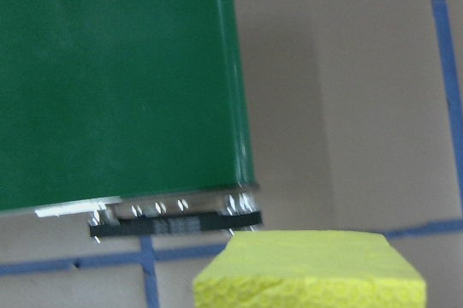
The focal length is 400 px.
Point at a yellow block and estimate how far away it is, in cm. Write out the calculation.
Location: (286, 295)
Edges: (195, 296), (424, 296)
Size in pixels = 424 - 195 = 229 px
Real size ≈ 5.9 cm
Depth = focal length · real size / size in pixels = 400 · 5.9 / 229 = 10.3 cm
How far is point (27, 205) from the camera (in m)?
0.23
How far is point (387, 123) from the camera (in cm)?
28.8
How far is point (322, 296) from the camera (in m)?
0.10
